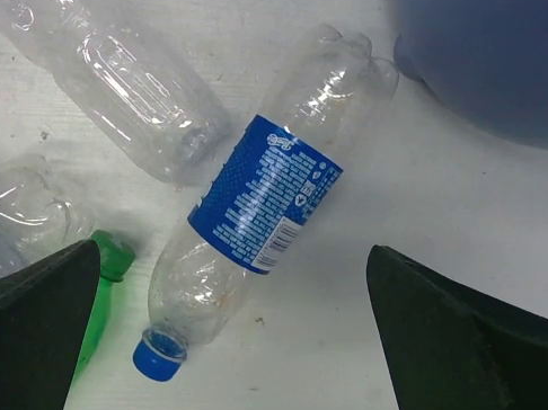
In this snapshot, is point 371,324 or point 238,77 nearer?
point 238,77

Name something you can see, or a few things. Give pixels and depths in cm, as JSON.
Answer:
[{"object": "green bottle", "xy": [109, 255], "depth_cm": 25.2}, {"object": "blue-labelled bottle", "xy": [261, 199], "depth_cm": 24.1}, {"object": "blue bin", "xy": [515, 19], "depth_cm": 16.8}]

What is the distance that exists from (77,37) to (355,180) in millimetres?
204

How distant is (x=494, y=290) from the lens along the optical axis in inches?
12.75

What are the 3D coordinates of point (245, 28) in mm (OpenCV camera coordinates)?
(-19, -114, 285)

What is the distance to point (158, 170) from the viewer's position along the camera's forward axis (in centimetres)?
28.8

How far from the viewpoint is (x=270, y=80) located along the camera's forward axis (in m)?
0.29

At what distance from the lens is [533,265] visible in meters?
0.33

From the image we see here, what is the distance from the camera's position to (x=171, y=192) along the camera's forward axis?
0.29 metres

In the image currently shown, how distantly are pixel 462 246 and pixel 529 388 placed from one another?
10.41 inches

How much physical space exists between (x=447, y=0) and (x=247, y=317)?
0.22 m

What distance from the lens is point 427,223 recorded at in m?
0.31

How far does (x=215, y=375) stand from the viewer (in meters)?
0.31

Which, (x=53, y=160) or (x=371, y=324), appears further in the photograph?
(x=371, y=324)

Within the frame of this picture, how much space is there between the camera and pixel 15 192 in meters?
0.24

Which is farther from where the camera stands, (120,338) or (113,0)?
(120,338)

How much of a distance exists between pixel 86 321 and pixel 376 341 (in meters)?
0.23

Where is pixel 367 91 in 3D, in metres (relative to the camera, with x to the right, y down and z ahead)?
(0.057, -0.070, 0.277)
